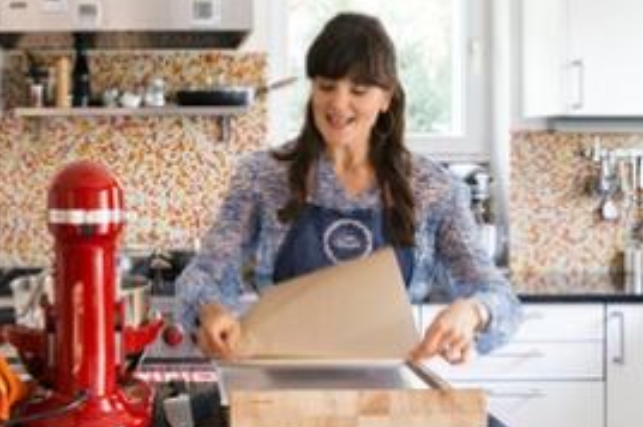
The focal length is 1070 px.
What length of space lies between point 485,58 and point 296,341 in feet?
9.43

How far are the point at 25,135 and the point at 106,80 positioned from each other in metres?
0.37

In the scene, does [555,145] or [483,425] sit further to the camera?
[555,145]

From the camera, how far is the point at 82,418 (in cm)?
134

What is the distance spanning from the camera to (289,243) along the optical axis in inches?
80.5

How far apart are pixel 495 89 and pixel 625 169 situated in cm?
56

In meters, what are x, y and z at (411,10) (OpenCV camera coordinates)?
(0.35, -0.80, 4.30)

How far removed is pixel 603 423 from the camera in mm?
3616

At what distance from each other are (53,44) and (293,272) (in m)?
2.11

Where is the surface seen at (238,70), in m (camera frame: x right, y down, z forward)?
(-0.31, -0.54, 4.01)

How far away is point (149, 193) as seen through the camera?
396 cm

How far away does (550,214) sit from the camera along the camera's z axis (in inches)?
165

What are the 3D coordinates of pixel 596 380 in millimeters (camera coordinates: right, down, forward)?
(866, 530, 3607)

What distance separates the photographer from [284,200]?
204 cm

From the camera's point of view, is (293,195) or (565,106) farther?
(565,106)

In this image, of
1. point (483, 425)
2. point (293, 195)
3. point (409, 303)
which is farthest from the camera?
point (293, 195)

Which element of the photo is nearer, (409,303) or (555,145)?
(409,303)

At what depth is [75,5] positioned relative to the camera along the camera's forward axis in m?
3.39

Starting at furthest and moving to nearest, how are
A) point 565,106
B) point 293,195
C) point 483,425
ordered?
point 565,106
point 293,195
point 483,425

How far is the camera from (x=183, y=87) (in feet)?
13.0

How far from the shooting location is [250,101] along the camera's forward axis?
12.6ft

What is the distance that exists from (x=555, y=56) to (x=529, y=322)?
0.95 m

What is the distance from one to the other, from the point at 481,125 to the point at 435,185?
2.34 metres
